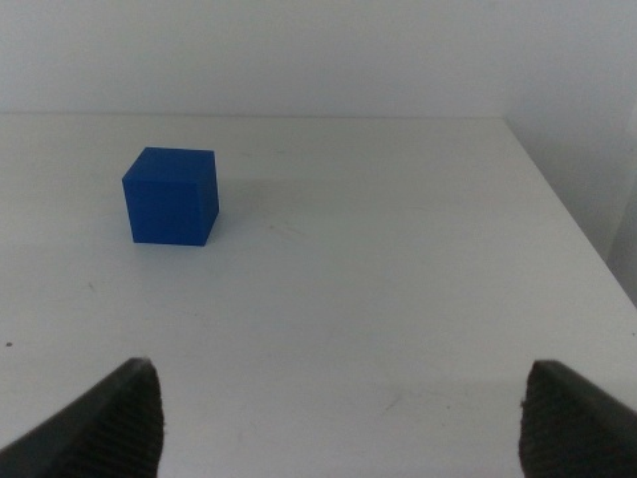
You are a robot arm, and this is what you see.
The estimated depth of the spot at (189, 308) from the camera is 0.374 m.
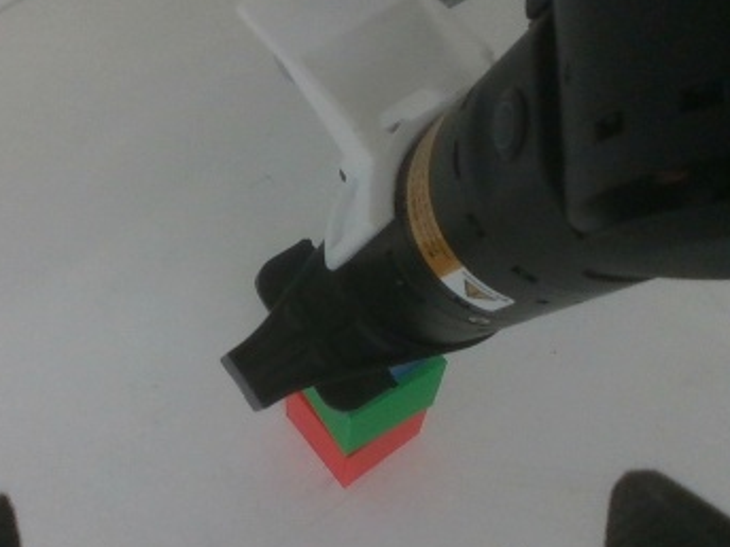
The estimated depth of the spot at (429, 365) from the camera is 0.407 m.
